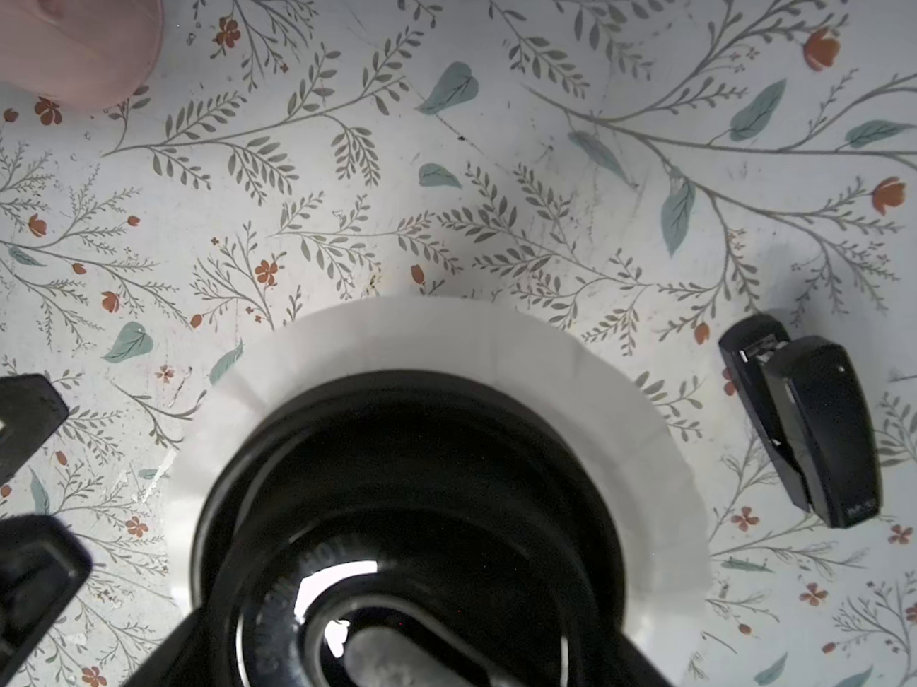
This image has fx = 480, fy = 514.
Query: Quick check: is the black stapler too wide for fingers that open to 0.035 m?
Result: Yes.
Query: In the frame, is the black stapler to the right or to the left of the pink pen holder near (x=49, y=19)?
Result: Right.
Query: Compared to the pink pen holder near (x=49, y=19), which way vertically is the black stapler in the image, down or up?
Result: Down.
